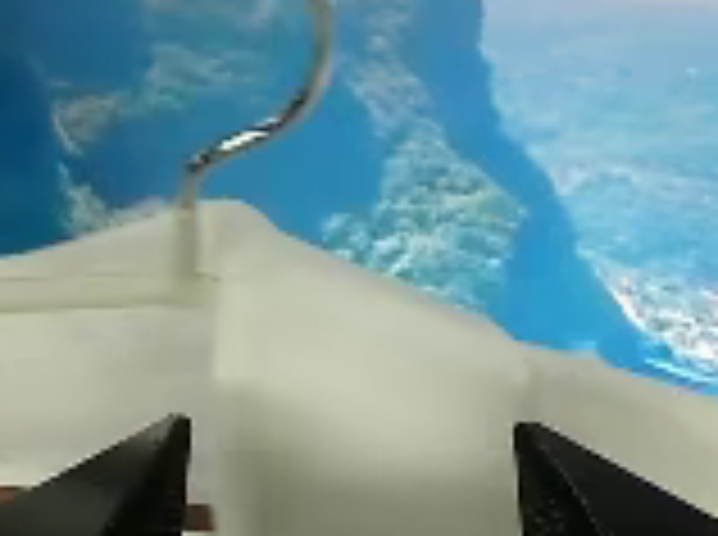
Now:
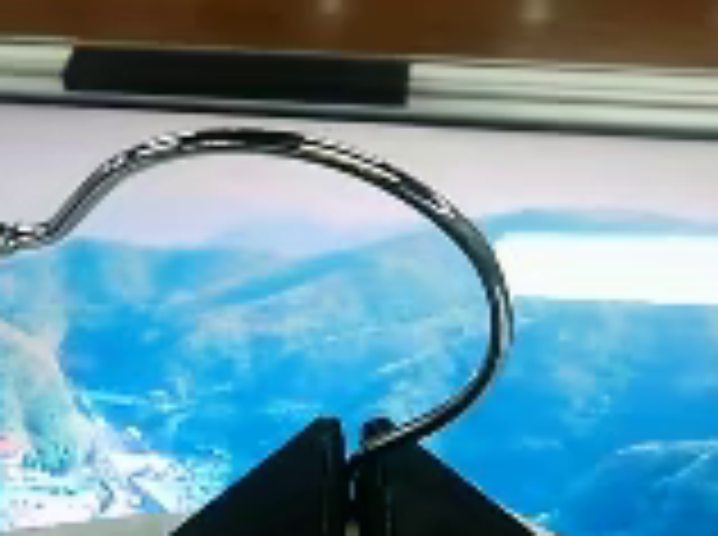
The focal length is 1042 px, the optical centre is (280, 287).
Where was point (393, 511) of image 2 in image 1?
on the gripper
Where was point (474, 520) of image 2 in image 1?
on the gripper
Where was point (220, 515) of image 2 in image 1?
on the gripper
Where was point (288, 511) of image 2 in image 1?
on the gripper
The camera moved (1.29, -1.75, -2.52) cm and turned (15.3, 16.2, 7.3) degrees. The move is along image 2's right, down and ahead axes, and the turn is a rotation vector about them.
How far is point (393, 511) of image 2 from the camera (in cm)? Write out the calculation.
Same point in image 1: it moves with the camera, so can't triangulate
Depth ≈ 12.9 cm
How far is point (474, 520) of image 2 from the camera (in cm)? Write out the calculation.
Same point in image 1: it moves with the camera, so can't triangulate
Depth ≈ 12.4 cm
